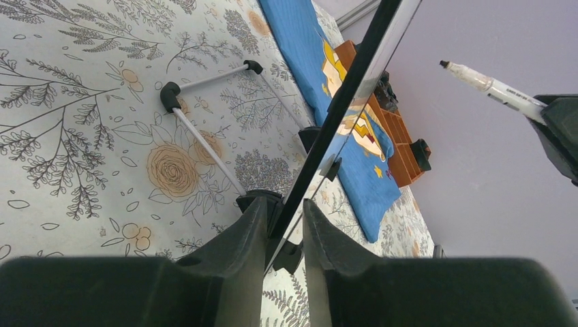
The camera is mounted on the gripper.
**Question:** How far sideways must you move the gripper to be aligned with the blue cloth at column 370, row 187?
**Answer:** right by 5.3 inches

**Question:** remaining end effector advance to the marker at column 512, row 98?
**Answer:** 2.4 inches

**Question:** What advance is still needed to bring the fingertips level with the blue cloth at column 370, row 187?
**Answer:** 8.0 inches

